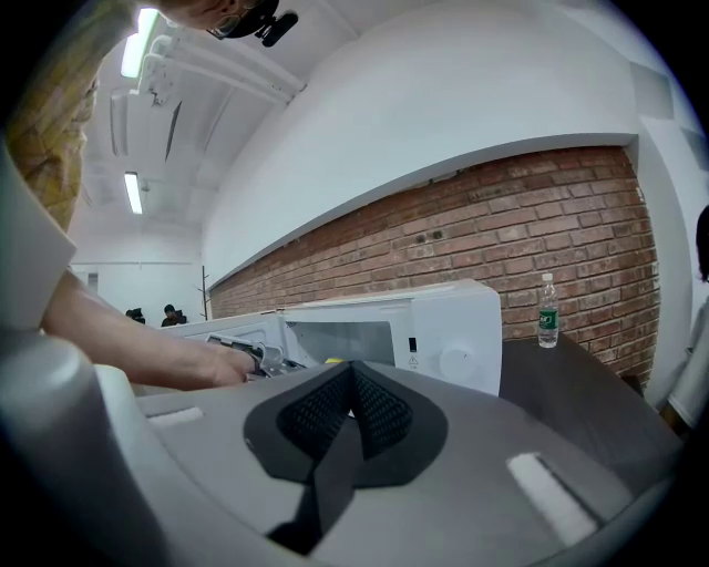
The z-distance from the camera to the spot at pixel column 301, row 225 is 35 in.
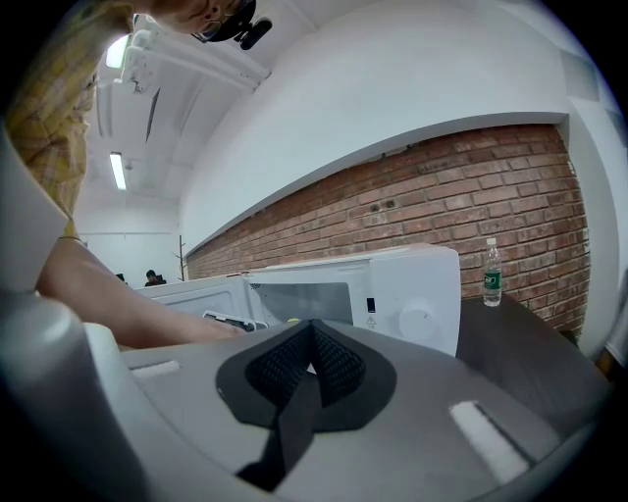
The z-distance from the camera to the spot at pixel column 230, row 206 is 46 in.
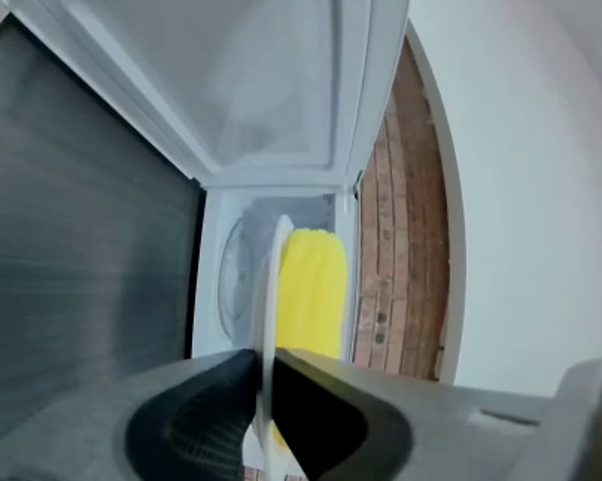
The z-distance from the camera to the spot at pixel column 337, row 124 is 8 in.
